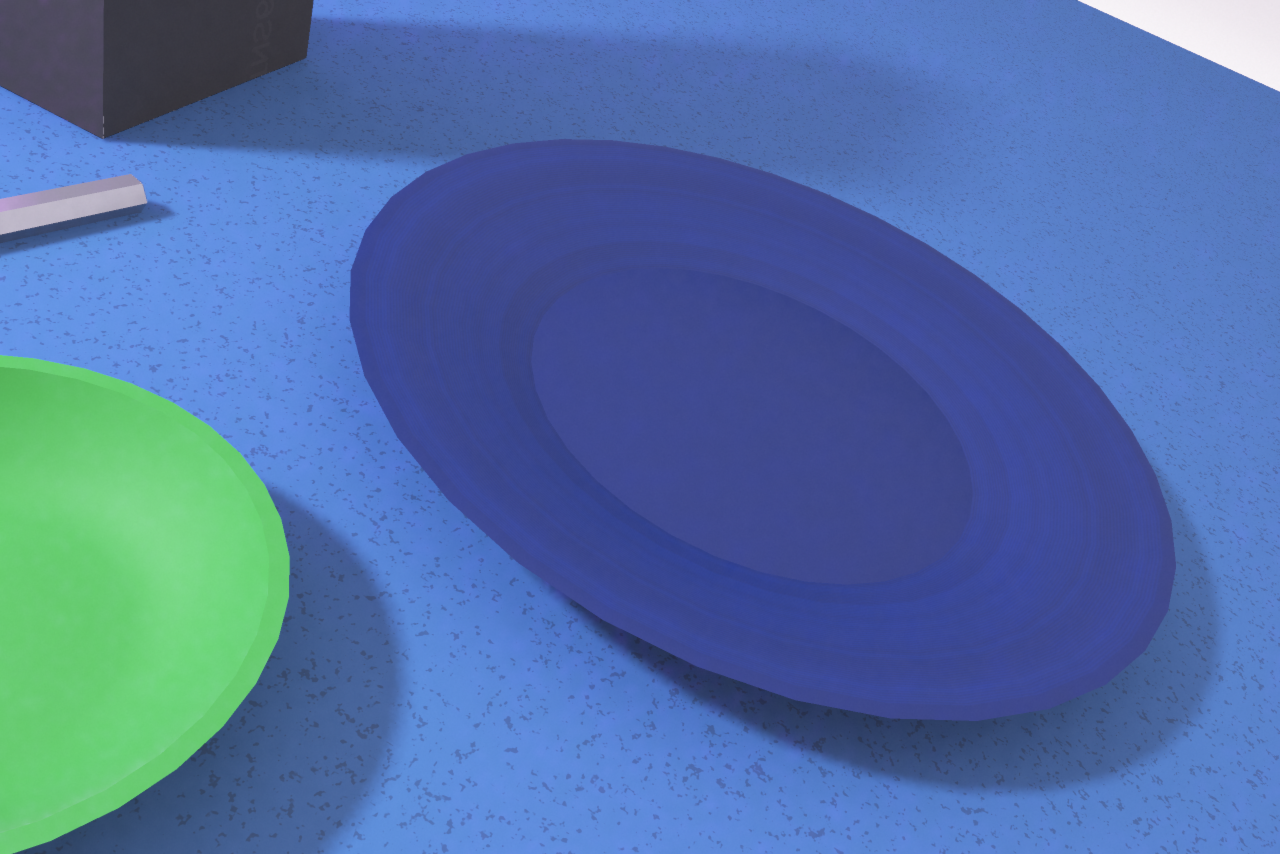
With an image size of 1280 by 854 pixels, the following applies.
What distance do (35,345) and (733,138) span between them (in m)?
0.249

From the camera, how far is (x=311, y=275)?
0.257 meters

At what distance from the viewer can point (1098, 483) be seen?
0.875 ft

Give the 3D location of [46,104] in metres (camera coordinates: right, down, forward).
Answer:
(-0.146, -0.079, 0.272)

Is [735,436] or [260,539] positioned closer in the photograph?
[260,539]

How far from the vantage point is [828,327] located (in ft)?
0.999

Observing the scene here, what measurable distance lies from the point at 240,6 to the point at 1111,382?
0.274 m

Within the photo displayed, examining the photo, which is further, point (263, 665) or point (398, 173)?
point (398, 173)

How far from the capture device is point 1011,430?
283 millimetres

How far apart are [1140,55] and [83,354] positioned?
65.9 centimetres

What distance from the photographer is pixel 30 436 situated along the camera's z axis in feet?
0.602

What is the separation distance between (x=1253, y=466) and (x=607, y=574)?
0.231 metres

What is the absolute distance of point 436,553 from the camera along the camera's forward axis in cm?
20.5

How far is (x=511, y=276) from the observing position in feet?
0.876

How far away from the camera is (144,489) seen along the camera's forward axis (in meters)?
0.184

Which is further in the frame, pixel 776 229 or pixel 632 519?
pixel 776 229

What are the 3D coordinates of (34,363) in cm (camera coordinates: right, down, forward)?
(-10.1, -1.1, 18.4)
